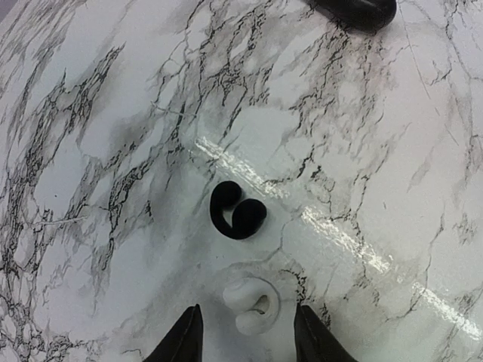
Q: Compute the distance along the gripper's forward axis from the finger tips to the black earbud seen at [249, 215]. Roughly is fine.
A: About 3 cm
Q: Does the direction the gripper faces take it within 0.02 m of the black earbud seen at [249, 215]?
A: No
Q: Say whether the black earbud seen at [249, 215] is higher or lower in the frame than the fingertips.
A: Higher
